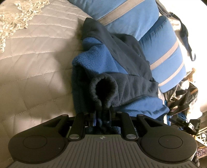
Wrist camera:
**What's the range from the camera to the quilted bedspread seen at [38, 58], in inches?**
4.9 in.

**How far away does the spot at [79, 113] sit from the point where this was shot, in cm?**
About 9.4 cm from the camera.

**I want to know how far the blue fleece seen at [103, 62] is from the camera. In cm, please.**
It's roughly 17.0 cm from the lens.

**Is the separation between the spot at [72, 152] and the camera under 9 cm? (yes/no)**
Yes.

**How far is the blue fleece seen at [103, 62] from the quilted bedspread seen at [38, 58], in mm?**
The distance is about 114 mm.

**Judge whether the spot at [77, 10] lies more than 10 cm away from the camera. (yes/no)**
Yes.

